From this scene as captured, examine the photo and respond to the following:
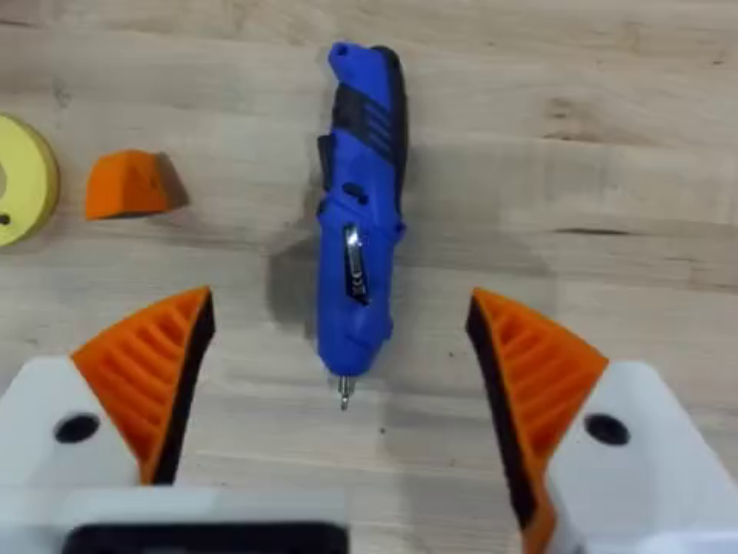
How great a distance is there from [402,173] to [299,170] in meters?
0.071

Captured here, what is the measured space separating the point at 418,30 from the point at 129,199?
214mm

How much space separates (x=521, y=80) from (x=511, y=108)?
1.9 cm

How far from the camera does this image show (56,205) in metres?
0.366

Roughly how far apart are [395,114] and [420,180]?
0.054 meters

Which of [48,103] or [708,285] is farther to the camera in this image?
[708,285]

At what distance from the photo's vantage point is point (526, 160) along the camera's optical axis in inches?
15.10

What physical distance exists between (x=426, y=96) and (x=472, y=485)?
27.4cm

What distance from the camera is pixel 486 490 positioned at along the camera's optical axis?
413 mm

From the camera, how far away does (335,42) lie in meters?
0.365

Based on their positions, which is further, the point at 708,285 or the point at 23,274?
the point at 708,285

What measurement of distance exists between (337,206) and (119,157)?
13.0 cm

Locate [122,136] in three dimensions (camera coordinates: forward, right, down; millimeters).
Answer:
(363, -165, -94)

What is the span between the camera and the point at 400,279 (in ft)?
1.274

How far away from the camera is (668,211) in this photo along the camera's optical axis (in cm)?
39.5

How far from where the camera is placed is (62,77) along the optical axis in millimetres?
356

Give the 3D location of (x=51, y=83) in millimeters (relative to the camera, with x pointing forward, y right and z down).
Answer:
(356, -211, -128)

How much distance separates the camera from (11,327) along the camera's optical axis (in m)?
0.375

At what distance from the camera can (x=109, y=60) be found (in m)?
0.356

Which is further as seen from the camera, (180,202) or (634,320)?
(634,320)

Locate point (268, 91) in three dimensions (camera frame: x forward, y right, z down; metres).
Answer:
(0.366, -0.067, -0.123)
